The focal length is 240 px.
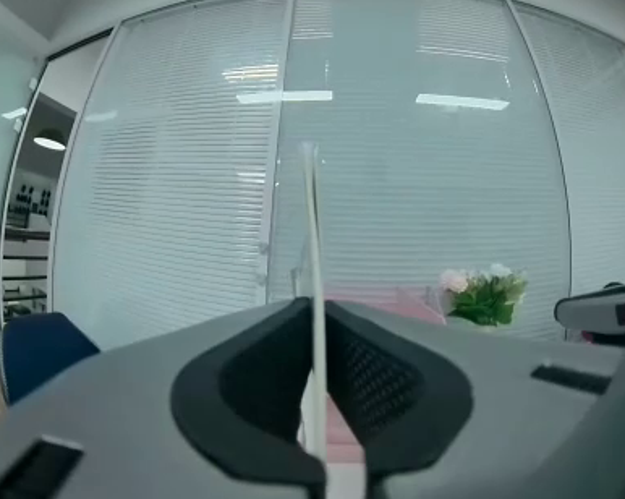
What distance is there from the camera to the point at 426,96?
2.355ft

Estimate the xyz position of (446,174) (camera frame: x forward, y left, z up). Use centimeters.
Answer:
(72.0, -44.7, 23.2)

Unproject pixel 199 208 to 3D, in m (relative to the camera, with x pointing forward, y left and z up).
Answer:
(0.813, 0.399, 0.133)

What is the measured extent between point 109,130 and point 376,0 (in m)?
1.431

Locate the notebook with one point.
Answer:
(313,247)

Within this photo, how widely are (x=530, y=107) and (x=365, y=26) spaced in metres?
0.781

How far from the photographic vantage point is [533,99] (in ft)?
2.181

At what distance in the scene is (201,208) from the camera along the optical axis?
812 millimetres

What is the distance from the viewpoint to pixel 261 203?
78.2cm

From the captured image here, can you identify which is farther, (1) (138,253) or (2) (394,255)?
(1) (138,253)

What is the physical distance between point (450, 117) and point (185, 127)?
3.369 feet

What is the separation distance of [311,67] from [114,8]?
1668mm

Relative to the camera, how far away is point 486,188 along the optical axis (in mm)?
707

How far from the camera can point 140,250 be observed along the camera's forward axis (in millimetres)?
844

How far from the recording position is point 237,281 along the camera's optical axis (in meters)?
0.796

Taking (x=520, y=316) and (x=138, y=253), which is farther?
(x=138, y=253)

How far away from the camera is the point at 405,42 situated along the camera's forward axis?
71.7cm

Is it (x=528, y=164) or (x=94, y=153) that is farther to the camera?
(x=94, y=153)
